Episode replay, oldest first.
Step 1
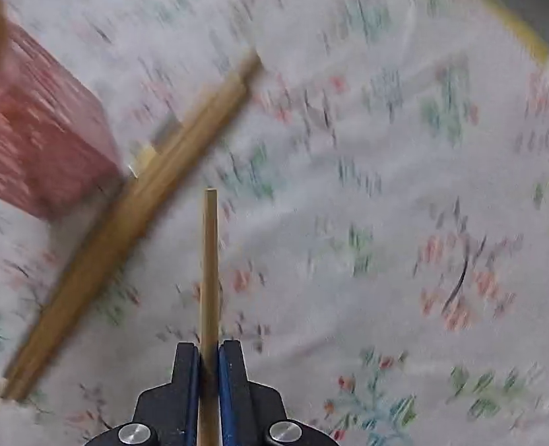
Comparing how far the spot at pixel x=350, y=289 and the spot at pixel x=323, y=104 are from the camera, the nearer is the spot at pixel x=350, y=289.
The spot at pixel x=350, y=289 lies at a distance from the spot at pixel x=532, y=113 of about 121 mm.
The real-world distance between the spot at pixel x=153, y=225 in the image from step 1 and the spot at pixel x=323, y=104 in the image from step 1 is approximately 103 mm.
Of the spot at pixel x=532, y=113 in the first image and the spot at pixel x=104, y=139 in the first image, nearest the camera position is the spot at pixel x=532, y=113 in the first image.
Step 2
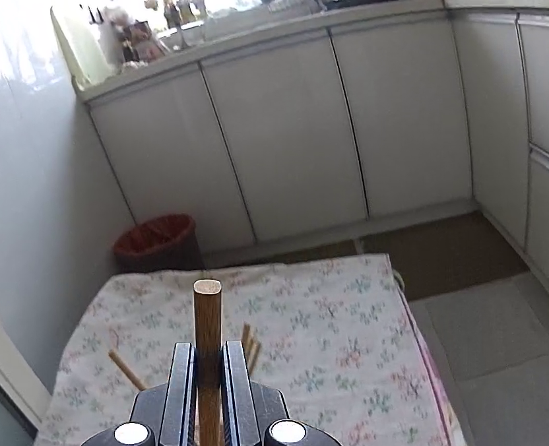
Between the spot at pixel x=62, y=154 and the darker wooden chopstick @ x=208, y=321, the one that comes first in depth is the darker wooden chopstick @ x=208, y=321.
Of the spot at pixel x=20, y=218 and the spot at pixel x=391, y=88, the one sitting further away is the spot at pixel x=391, y=88.
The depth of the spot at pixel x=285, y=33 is 1096 mm.
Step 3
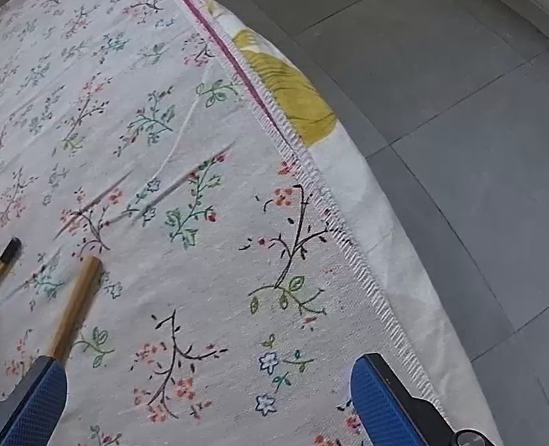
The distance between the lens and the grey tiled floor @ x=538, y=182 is 455 mm.
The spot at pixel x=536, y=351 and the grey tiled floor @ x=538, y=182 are 212 mm apart.
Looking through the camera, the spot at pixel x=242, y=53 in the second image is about 1119 mm away.
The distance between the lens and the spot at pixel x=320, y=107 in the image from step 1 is 192 mm.
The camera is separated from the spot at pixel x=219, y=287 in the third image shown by 187 mm.
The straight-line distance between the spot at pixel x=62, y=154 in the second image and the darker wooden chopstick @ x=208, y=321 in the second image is 1063 mm.
